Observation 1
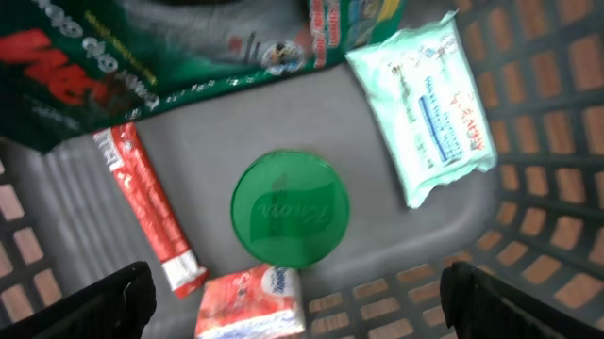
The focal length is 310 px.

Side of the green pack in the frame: right.
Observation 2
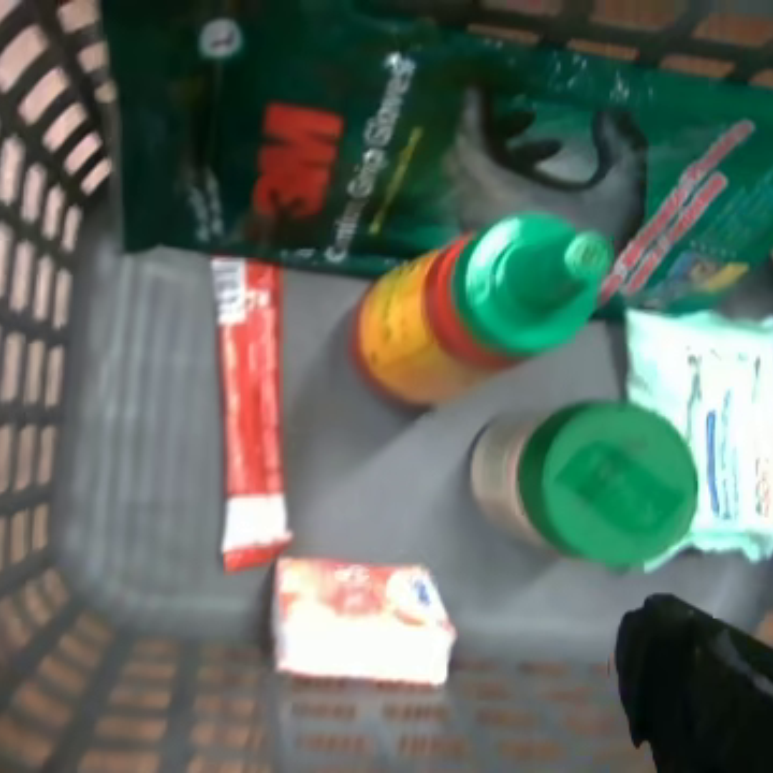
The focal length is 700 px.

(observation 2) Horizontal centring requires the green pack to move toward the right.
